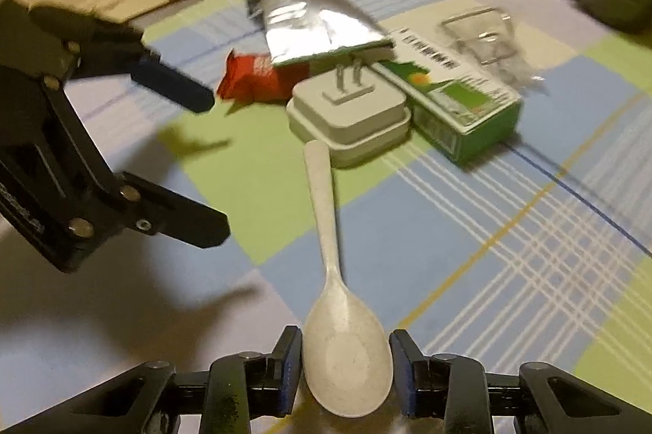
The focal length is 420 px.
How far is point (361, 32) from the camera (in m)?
0.259
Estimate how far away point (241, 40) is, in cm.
33.8
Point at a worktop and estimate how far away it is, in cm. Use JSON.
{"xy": [543, 243], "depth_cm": 20.9}
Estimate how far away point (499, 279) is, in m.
0.198
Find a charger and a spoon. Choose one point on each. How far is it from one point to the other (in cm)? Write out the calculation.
Charger: pixel (350, 114), depth: about 23.1 cm
Spoon: pixel (341, 310), depth: about 14.5 cm
Difference in the image plane: about 9.5 cm
Depth difference = 23.1 - 14.5 = 8.6 cm
Distance = sqrt(difference in the image plane^2 + depth difference^2) = sqrt(9.5^2 + 8.6^2) = 12.8 cm
